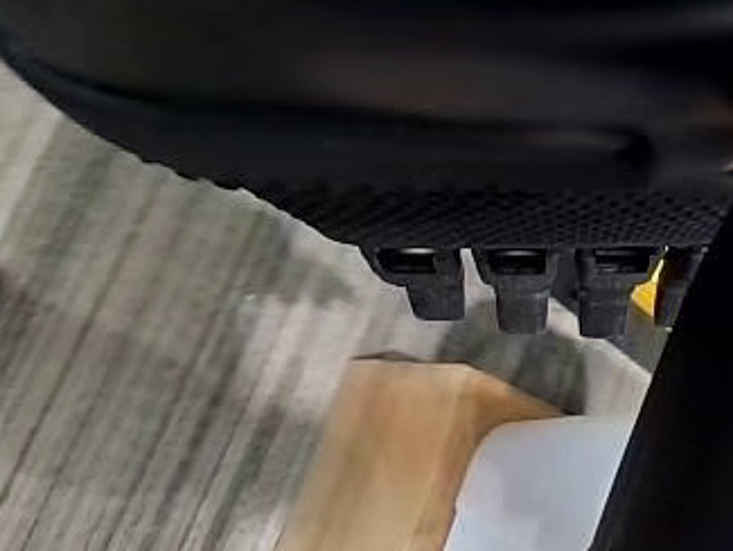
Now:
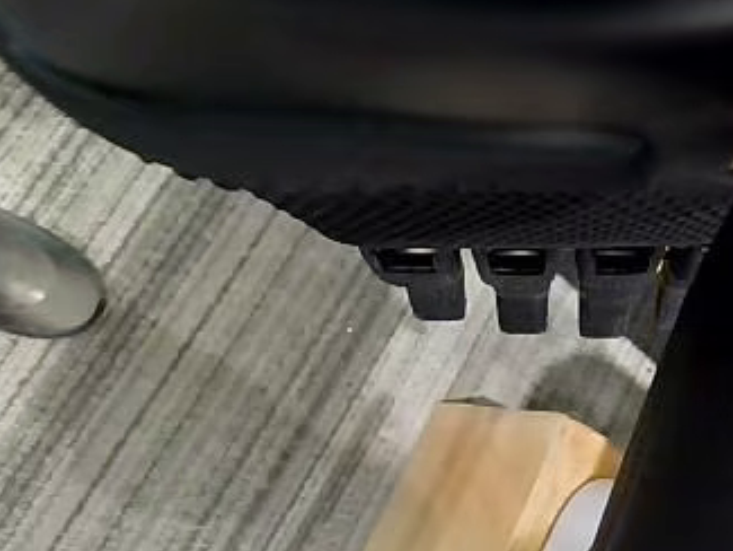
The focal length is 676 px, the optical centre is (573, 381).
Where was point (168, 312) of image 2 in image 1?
[63, 295]
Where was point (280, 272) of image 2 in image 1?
[172, 245]
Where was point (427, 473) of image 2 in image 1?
[347, 429]
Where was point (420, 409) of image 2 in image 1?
[333, 368]
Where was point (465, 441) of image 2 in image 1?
[380, 395]
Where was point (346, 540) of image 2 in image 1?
[276, 499]
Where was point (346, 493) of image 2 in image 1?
[270, 455]
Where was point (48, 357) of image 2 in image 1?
out of view
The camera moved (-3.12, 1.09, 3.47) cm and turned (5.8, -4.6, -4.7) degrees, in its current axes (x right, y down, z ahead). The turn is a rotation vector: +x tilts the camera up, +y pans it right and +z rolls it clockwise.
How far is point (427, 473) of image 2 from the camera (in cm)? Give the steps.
Match in image 1: (347, 429)
Lens distortion: small
Without the rotation = (347, 429) rotated by (-5.8, 4.6, 4.7) degrees = (398, 480)
Disparity in x = 398 − 427 = -29 px
Pixels from centre = 398 − 573 = -175 px
Depth = (focal length × move right − pixels from centre × move ahead) / disparity = (676 × (-3.12) − (-175) × 3.47) / (-29) = (-2109.12 − (-607.25)) / (-29) = -1501.87 / (-29) = 51.8 cm
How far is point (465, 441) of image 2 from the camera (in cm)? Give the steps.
Match in image 1: (380, 395)
Lens distortion: small
Without the rotation = (380, 395) rotated by (-5.8, 4.6, 4.7) degrees = (433, 449)
Disparity in x = 433 − 465 = -32 px
Pixels from centre = 433 − 573 = -140 px
Depth = (focal length × move right − pixels from centre × move ahead) / disparity = (676 × (-3.12) − (-140) × 3.47) / (-32) = (-2109.12 − (-485.8)) / (-32) = -1623.32 / (-32) = 50.7 cm
